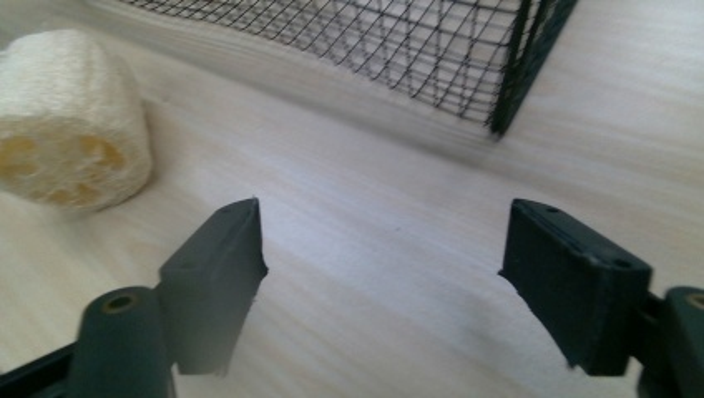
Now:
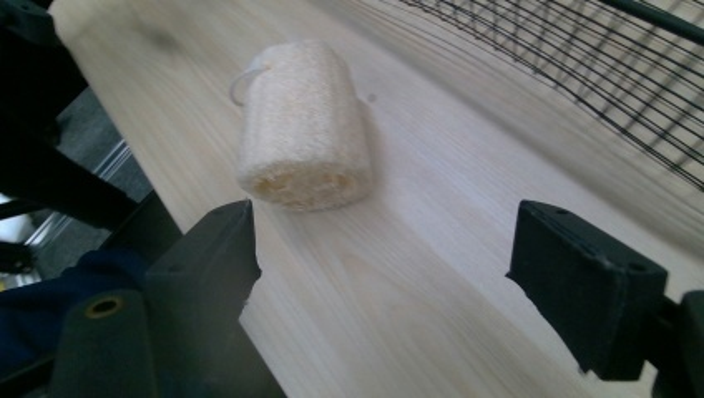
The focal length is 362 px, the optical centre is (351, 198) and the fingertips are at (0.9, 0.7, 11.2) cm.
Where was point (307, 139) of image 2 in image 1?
[41, 97]
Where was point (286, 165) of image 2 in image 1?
[10, 121]
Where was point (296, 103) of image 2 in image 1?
[35, 72]
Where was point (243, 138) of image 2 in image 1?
out of view
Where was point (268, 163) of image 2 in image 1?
out of view
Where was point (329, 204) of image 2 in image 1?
[111, 195]
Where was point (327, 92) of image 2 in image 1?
[78, 64]
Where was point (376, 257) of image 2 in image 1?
[166, 238]
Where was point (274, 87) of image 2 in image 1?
[14, 64]
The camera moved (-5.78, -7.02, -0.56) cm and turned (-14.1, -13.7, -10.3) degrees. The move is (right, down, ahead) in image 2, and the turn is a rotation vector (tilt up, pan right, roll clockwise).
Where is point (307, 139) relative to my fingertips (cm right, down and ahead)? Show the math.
In image 1: (41, 97)
Lens distortion: small
Without the rotation = (41, 97) rotated by (14.1, 13.7, 10.3) degrees = (171, -30)
Parallax in y = -30 - 139 = -169 px
Pixels from centre = -30 - 198 = -228 px
Depth = (focal length × move down - pixels from centre × move ahead) / parallax = (362 × (-7.02) - (-228) × (-0.56)) / (-169) = (-2541.24 - 127.68) / (-169) = -2668.92 / (-169) = 15.8 cm
Right of the camera = (x - centre x) × depth / focal length = (307 - 351) × 15.8 / 362 = -1.9 cm
Down from the camera = (y - centre y) × depth / focal length = (139 - 198) × 15.8 / 362 = -2.6 cm
From the fingertips = (right, down, depth) - fingertips = (-1.9, -2.6, 15.8) - (0.9, 0.7, 11.2) = (-2.8, -3.3, 4.6) cm
Between the fingers? no
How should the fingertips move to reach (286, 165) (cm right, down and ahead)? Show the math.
In image 1: (10, 121)
Lens distortion: small
Without the rotation = (10, 121) rotated by (14.1, 13.7, 10.3) degrees = (146, -7)
Parallax in y = -7 - 165 = -172 px
Pixels from centre = -7 - 198 = -205 px
Depth = (focal length × move down - pixels from centre × move ahead) / parallax = (362 × (-7.02) - (-205) × (-0.56)) / (-172) = (-2541.24 - 114.8) / (-172) = -2656.04 / (-172) = 15.4 cm
Right of the camera = (x - centre x) × depth / focal length = (286 - 351) × 15.4 / 362 = -2.8 cm
Down from the camera = (y - centre y) × depth / focal length = (165 - 198) × 15.4 / 362 = -1.4 cm
From the fingertips = (right, down, depth) - fingertips = (-2.8, -1.4, 15.4) - (0.9, 0.7, 11.2) = (-3.7, -2.1, 4.2) cm
Between the fingers? no
